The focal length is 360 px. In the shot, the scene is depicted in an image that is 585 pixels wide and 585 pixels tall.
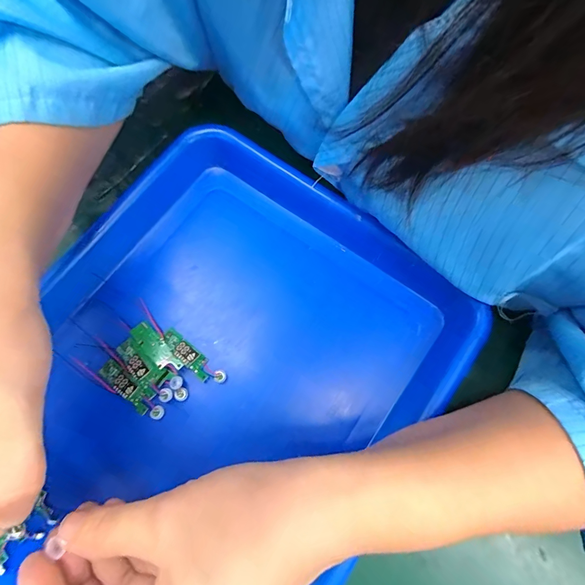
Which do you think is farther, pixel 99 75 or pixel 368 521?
pixel 99 75

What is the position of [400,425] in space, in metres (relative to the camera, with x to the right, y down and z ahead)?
(0.065, 0.080, 0.215)

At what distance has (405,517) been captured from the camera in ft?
0.453

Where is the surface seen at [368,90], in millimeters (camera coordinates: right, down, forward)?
(37, -98, 173)

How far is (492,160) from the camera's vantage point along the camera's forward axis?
14.5 cm

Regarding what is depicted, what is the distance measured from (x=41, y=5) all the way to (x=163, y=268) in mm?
157

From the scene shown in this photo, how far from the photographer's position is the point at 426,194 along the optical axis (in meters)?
0.178

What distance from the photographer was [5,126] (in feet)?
0.570

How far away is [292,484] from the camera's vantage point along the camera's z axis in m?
0.138

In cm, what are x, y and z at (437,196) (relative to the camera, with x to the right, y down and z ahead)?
(7.1, -4.7, 17.5)

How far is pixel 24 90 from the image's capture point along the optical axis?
7.01 inches

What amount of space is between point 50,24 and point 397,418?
0.296m

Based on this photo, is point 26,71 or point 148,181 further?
point 148,181

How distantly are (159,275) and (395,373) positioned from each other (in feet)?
0.587

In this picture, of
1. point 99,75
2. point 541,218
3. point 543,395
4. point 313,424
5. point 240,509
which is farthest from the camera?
point 313,424

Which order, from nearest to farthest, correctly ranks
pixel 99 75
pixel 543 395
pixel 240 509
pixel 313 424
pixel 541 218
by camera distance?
pixel 240 509, pixel 541 218, pixel 543 395, pixel 99 75, pixel 313 424

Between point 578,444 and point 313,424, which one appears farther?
point 313,424

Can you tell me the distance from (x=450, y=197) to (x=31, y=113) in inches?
8.32

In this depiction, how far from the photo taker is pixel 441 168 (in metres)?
0.164

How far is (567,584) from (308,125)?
1.006ft

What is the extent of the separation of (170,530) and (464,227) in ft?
0.594

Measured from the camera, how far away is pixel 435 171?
0.168 metres

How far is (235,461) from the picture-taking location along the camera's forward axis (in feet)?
0.780
